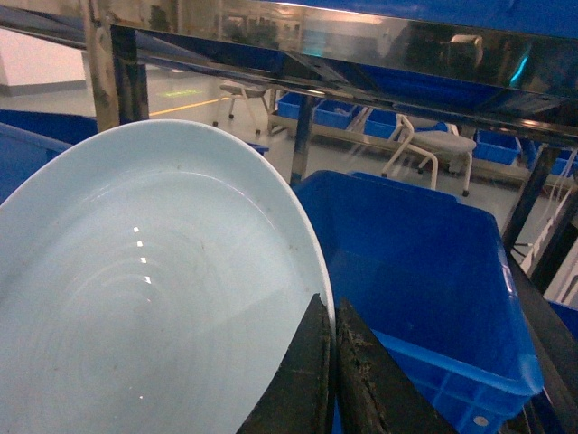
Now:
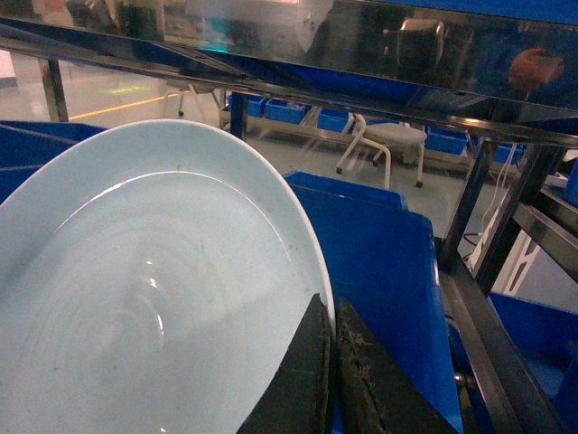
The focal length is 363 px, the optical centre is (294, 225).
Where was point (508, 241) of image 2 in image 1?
[562, 251]
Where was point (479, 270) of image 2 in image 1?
[531, 278]
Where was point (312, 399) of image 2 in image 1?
on the gripper
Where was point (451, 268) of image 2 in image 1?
hidden
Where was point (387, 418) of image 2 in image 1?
on the gripper
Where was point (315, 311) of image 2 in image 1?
on the gripper
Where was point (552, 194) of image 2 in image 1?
out of view
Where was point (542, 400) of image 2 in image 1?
out of view
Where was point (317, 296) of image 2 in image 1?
on the gripper
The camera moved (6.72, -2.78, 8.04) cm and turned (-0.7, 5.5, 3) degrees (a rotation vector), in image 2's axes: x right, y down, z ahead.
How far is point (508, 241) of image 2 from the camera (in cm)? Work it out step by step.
Same point in image 1: (562, 251)
Lens distortion: small
With the camera's turn undone = (562, 251) rotated by (0.7, -5.5, -3) degrees = (512, 233)
Parallax in y = 233 - 241 = -8 px, too small to triangulate
Estimated depth ≈ 90.8 cm
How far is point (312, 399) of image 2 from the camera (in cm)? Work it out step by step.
Same point in image 1: it moves with the camera, so can't triangulate
Estimated depth ≈ 6.5 cm
